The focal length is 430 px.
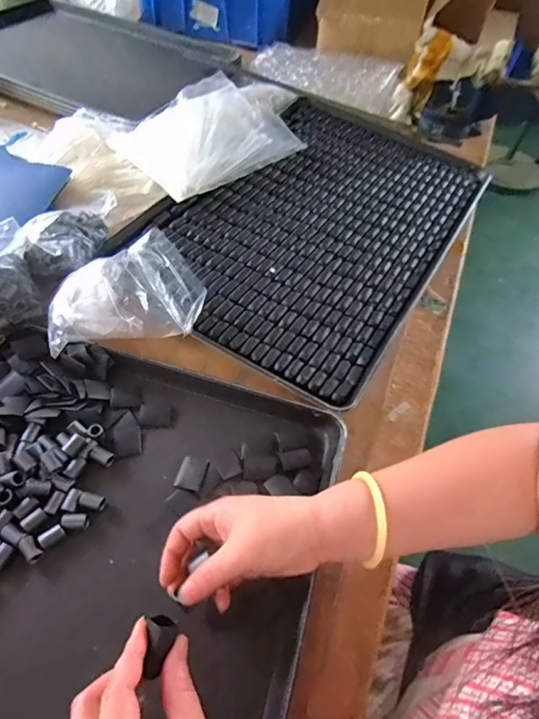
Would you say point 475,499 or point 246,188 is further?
point 246,188

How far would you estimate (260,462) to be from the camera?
0.439 metres

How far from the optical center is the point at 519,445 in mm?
362

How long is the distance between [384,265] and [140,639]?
0.522m

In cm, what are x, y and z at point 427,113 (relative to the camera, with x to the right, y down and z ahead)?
(32.9, -51.1, 90.6)

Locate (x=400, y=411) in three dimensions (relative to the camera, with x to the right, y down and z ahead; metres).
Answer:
(0.154, 0.062, 0.512)

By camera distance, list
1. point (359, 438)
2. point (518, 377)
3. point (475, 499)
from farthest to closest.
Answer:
point (518, 377)
point (359, 438)
point (475, 499)

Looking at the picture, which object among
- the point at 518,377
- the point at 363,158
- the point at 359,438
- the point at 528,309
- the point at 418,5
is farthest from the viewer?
the point at 528,309

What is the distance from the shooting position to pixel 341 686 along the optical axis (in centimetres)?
35.6

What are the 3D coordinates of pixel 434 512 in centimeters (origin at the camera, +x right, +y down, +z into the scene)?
(12.8, 11.9, 33.8)

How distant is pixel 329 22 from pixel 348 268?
0.763 meters

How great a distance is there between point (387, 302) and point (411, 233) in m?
0.159

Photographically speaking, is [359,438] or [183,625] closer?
[183,625]

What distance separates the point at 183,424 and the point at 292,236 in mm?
329

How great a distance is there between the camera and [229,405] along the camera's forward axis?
48.0 cm

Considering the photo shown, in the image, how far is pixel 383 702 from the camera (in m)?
0.414

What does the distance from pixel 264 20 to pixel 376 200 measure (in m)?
0.713

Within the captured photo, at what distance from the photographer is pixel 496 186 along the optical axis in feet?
7.083

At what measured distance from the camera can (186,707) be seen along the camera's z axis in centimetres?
26.3

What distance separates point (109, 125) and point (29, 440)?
1.994 feet

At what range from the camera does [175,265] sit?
513 mm

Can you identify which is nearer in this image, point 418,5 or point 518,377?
point 418,5

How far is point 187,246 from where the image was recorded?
604mm
